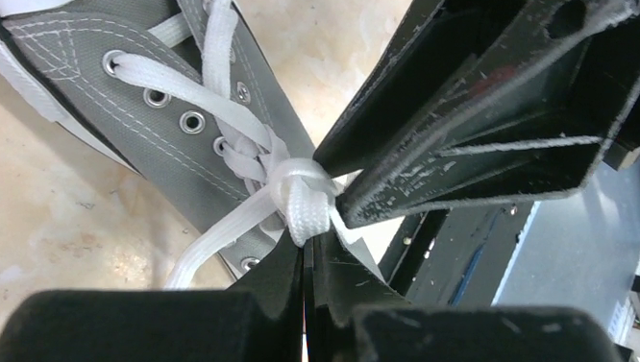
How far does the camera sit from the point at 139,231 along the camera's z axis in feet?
0.62

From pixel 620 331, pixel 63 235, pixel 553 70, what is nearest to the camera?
pixel 553 70

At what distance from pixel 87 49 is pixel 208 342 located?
13.0cm

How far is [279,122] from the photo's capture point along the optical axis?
0.18m

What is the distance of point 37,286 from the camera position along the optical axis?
0.17 m

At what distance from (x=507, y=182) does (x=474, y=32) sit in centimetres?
5.1

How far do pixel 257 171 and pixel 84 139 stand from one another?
0.223 feet

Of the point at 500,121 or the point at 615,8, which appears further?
the point at 500,121

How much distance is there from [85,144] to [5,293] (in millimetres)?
65

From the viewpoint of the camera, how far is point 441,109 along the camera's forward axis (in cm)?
11.4

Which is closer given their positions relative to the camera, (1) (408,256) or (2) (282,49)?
(2) (282,49)

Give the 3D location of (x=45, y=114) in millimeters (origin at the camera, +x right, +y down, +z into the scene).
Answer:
(-100, -24, 147)

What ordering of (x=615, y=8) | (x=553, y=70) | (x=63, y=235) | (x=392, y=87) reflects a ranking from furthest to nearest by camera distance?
(x=63, y=235), (x=392, y=87), (x=553, y=70), (x=615, y=8)

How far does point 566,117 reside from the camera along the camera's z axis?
0.422ft

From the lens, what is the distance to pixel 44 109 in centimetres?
14.5

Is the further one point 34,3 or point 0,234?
point 0,234

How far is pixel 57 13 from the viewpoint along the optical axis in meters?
0.12

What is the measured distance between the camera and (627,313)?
70.3cm

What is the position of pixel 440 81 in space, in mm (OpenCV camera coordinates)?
(42, -35, 145)

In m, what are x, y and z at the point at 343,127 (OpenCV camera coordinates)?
(0.008, -0.018, 0.141)

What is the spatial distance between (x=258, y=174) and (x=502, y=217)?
12.17 inches

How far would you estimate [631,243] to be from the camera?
0.68 metres

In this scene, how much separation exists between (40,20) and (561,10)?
0.14m
